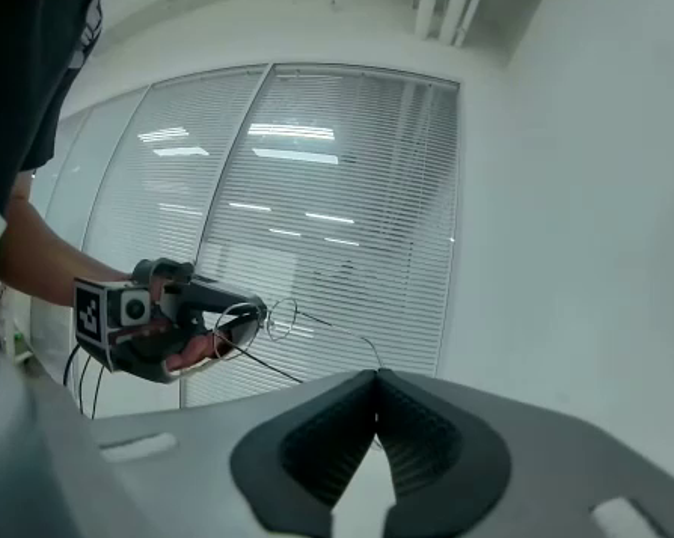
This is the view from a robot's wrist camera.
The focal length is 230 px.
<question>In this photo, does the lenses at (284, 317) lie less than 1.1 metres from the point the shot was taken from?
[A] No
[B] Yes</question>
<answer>B</answer>
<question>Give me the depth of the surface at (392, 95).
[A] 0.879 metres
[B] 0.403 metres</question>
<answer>A</answer>
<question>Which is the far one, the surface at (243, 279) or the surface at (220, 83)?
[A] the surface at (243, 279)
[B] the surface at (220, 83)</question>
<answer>B</answer>
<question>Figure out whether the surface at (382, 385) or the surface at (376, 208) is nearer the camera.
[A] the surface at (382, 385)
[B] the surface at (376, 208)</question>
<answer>A</answer>
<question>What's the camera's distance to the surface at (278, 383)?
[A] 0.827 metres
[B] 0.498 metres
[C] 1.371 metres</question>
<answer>A</answer>
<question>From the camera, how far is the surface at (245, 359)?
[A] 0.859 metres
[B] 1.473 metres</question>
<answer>A</answer>
